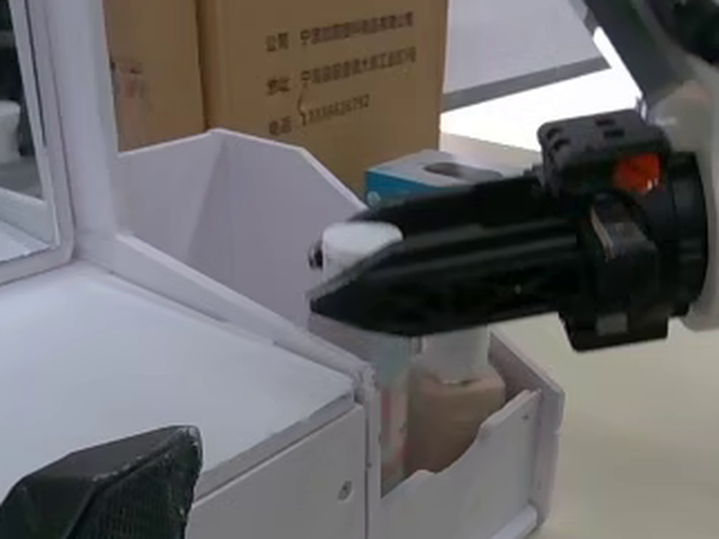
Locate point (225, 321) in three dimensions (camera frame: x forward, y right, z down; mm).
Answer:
(260, -39, 16)

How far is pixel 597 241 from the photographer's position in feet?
0.749

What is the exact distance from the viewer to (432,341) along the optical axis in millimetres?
306

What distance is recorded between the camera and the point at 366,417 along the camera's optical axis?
0.231 m

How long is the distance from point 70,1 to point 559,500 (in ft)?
0.879

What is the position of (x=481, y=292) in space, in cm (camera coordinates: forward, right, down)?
(23.7, 3.3, 0.6)

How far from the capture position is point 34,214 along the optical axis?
295 mm

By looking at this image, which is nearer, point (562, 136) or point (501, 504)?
point (562, 136)

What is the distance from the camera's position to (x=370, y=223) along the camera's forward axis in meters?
0.266

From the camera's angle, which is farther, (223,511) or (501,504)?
(501,504)

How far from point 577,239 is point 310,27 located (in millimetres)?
475

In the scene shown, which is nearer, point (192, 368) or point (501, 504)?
point (192, 368)

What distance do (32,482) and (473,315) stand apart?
17.5 cm

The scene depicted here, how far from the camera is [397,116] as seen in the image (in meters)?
0.781

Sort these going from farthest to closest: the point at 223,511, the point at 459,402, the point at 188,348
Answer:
the point at 459,402, the point at 188,348, the point at 223,511

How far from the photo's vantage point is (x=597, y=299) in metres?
0.234

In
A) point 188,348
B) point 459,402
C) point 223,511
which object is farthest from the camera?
point 459,402

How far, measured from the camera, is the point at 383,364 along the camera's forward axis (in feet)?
0.889

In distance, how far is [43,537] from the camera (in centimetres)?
6.8

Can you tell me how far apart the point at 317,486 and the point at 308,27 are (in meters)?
0.500

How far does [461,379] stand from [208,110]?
1.148ft

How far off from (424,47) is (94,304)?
575 mm

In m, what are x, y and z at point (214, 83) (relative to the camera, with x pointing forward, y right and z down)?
(0.599, -0.095, -0.121)
